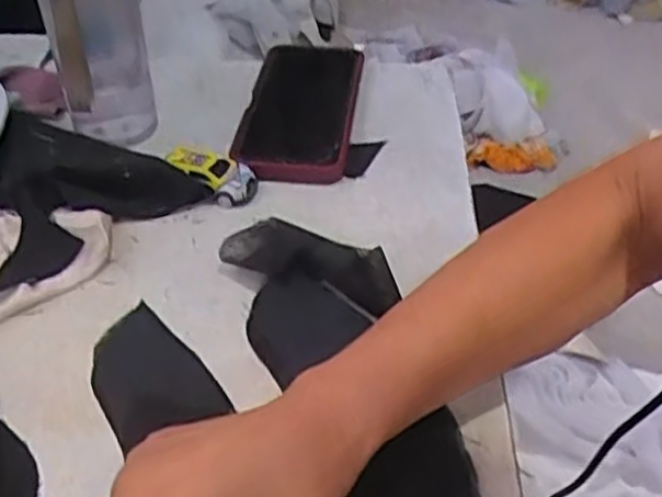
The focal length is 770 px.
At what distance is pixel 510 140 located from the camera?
1256mm

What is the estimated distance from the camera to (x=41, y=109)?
57.5 centimetres

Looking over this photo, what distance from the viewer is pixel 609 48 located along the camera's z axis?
147.8cm

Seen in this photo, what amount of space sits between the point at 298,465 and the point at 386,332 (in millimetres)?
70

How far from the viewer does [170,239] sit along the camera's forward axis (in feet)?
1.57

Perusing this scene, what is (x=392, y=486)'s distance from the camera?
0.33 metres

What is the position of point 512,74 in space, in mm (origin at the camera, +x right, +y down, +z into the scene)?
(313, -301, 1319)

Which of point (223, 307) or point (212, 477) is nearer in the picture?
point (212, 477)

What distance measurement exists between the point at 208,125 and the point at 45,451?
1.034ft

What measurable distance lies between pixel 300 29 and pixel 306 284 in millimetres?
1151

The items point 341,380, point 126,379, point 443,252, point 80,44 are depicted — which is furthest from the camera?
point 80,44

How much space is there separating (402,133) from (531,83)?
0.83 meters

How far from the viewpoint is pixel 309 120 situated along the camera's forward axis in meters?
0.59

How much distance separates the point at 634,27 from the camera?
1532 millimetres

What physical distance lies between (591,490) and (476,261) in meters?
0.49

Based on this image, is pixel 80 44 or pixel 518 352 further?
pixel 80 44

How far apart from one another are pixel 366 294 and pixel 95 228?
161mm

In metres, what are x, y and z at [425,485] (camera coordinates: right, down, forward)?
(0.041, 0.103, 0.339)

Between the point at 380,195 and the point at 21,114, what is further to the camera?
the point at 21,114

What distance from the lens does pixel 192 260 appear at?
0.46 metres

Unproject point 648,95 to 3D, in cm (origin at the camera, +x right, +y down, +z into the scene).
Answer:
(58.2, -27.9, 140.4)

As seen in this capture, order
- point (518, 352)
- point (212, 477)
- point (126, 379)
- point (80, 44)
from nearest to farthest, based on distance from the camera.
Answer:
point (212, 477)
point (518, 352)
point (126, 379)
point (80, 44)

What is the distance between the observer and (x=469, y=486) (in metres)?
0.34
